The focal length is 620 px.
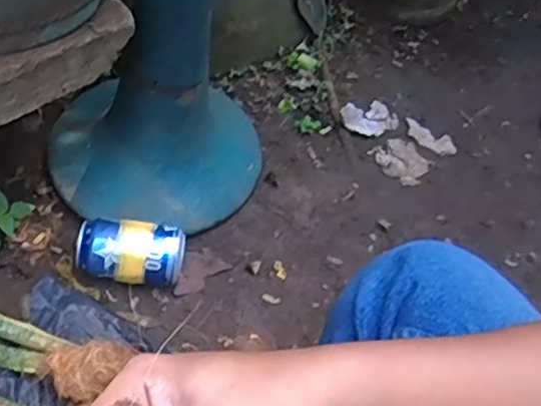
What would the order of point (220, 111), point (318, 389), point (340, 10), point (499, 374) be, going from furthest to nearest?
point (340, 10) → point (220, 111) → point (499, 374) → point (318, 389)

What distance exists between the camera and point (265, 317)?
0.72 m

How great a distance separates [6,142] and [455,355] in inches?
25.70

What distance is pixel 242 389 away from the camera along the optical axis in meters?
0.27

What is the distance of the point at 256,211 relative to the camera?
0.80 metres

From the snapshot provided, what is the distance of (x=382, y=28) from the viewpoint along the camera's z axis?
1.05 metres

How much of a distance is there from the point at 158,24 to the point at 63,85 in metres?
0.15

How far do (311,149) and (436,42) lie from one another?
0.37 meters

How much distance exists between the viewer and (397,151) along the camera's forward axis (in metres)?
0.91

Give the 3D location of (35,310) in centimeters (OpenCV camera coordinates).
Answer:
(-25.3, 11.6, 65.1)

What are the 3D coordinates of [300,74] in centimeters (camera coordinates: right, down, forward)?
(4.5, -19.8, 95.4)

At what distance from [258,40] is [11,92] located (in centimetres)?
50.2

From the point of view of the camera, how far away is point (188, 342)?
67.2 centimetres

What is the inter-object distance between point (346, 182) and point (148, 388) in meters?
0.61

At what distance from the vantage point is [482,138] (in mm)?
967

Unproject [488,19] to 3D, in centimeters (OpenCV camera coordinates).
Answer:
(39.6, -33.8, 116.8)

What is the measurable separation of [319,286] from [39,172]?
0.38 meters

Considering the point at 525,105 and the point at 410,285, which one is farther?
the point at 525,105

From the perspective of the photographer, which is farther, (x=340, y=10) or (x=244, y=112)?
(x=340, y=10)

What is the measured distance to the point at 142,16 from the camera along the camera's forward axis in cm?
62.7

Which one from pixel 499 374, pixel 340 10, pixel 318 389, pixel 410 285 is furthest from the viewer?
pixel 340 10

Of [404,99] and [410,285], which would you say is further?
[404,99]

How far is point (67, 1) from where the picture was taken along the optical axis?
0.48 meters
